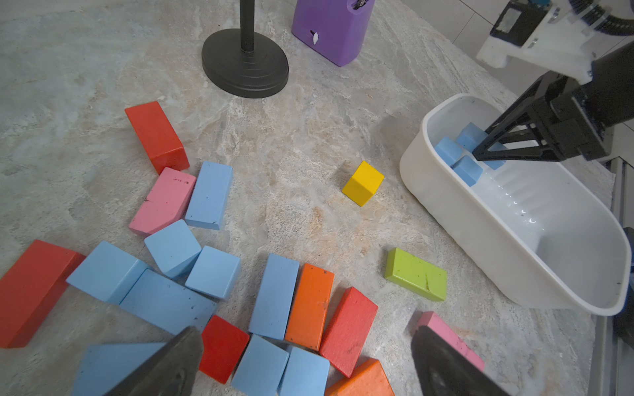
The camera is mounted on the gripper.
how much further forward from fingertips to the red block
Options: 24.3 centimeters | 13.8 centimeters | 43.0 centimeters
13.8 centimeters
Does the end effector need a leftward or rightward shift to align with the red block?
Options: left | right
left
